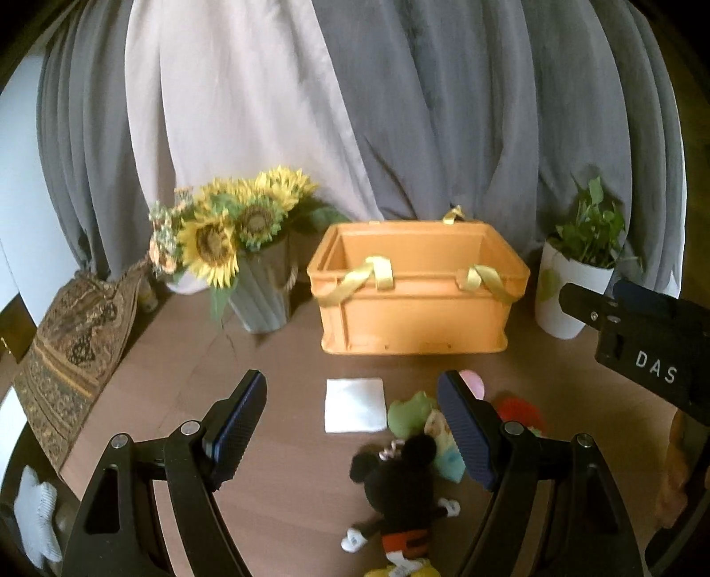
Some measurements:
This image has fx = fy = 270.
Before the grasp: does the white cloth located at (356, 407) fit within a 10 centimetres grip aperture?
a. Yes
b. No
a
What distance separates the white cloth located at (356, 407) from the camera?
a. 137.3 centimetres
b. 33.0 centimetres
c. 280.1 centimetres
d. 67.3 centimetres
b
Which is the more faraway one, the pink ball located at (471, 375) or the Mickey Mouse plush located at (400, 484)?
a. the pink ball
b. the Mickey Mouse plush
a
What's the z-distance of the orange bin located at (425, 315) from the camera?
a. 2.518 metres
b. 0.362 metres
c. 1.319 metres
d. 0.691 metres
b
